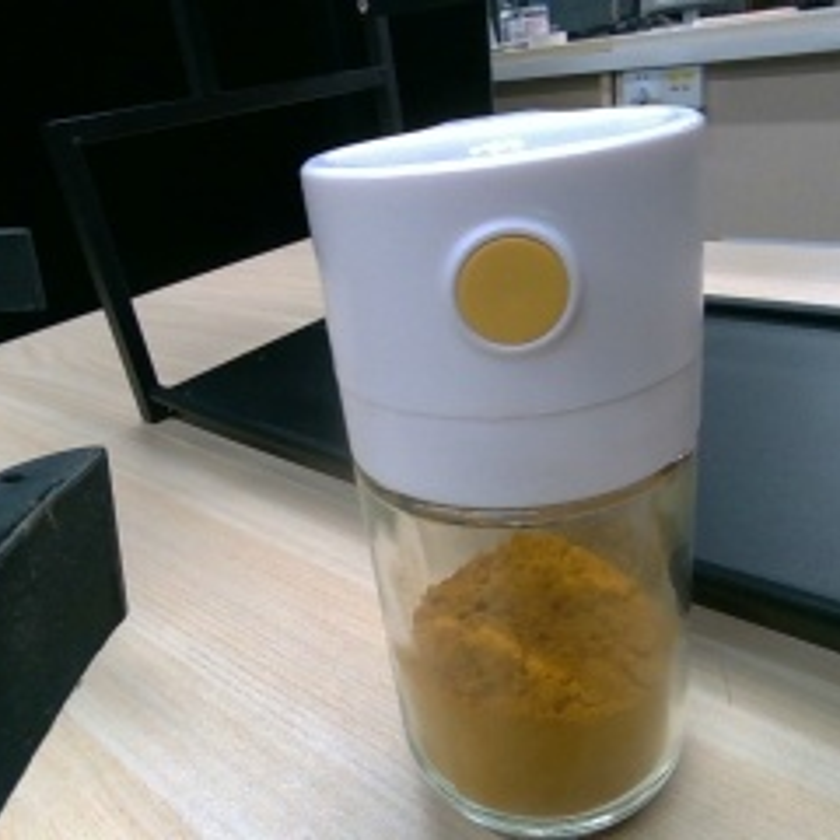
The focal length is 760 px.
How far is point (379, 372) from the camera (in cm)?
11.5
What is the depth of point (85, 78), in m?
1.161
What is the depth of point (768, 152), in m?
1.546
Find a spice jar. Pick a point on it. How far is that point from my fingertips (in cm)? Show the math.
Where the fingertips would meet: at (472, 464), depth ≈ 11.2 cm
Spice jar: at (502, 225), depth ≈ 10.0 cm
Forward = object depth - fingertip depth = 10.0 - 11.2 = -1.2 cm
Right of the fingertips ≈ 0.3 cm
Down from the fingertips ≈ -3.2 cm
Total distance = √(forward² + right² + down²) = √((-1.2)² + 0.3² + (-3.2)²) = 3.4 cm
